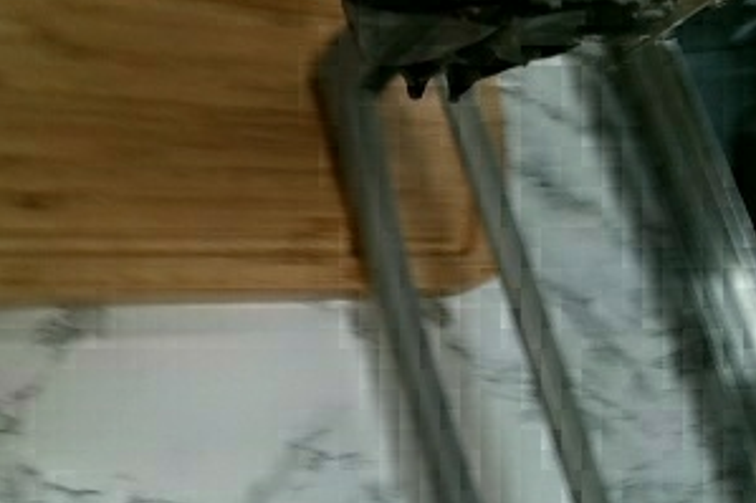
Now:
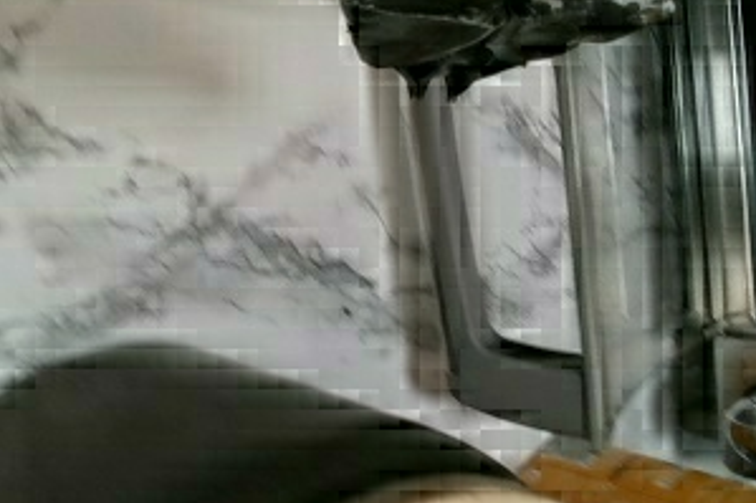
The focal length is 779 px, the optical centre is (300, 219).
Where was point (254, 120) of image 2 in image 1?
[251, 437]
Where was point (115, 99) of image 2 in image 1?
[109, 443]
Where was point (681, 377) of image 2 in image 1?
out of view
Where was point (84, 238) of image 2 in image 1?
out of view
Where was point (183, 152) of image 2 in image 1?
[180, 483]
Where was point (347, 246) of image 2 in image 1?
out of view
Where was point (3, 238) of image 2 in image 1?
out of view
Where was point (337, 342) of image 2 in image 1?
out of view
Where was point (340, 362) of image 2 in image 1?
out of view
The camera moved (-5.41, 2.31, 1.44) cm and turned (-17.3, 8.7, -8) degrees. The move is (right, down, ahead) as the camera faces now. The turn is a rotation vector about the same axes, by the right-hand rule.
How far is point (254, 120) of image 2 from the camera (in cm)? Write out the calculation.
Match in image 1: (251, 437)
Lens distortion: small
Corrected for the turn = (251, 437) rotated by (17.3, -8.7, 8) degrees = (120, 182)
Disparity in x = 120 - 254 = -134 px
Pixels from centre = 120 - 300 = -180 px
Depth = (focal length · move right - pixels from centre · move ahead) / disparity = (779 · (-5.41) - (-180) · 1.44) / (-134) = (-4214.39 - (-259.2)) / (-134) = -3955.19 / (-134) = 29.5 cm
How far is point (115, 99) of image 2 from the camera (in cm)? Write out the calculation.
Match in image 1: (109, 443)
Lens distortion: small
Corrected for the turn = (109, 443) rotated by (17.3, -8.7, 8) degrees = (-27, 170)
Disparity in x = -27 - 115 = -142 px
Pixels from centre = -27 - 300 = -327 px
Depth = (focal length · move right - pixels from centre · move ahead) / disparity = (779 · (-5.41) - (-327) · 1.44) / (-142) = (-4214.39 - (-470.88)) / (-142) = -3743.51 / (-142) = 26.4 cm
